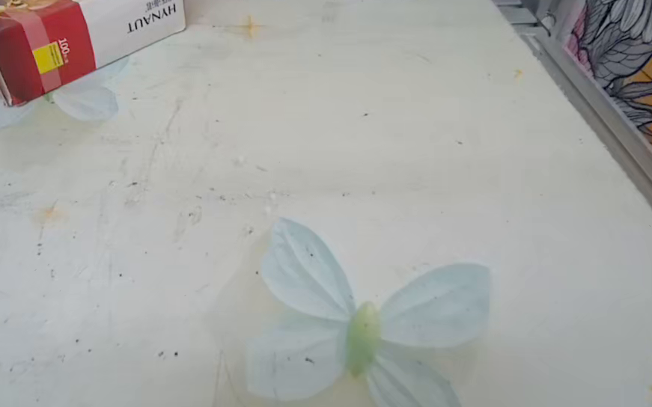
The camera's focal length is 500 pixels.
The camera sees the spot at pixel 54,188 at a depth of 0.247 m.
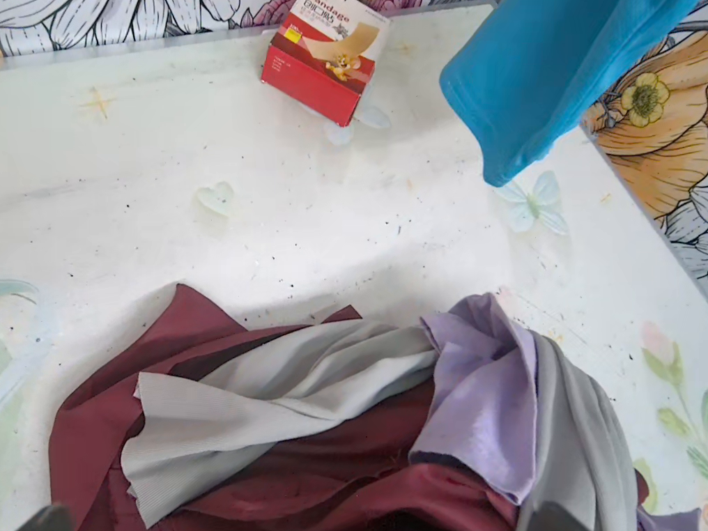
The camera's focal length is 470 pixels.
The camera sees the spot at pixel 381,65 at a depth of 0.575 m.
